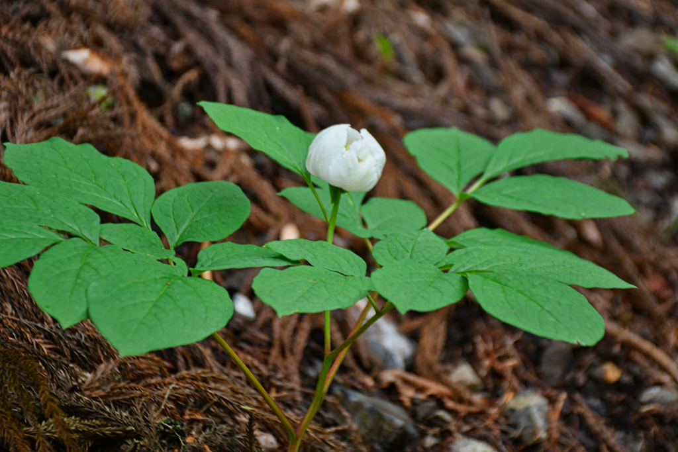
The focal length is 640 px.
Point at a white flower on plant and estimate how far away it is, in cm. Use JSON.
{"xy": [346, 158], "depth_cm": 33.1}
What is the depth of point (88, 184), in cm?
33.1
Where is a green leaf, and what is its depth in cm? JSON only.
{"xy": [533, 265], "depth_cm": 30.7}
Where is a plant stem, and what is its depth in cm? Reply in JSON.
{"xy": [330, 240], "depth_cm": 35.2}
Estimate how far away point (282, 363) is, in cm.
46.3
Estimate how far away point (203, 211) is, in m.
0.34
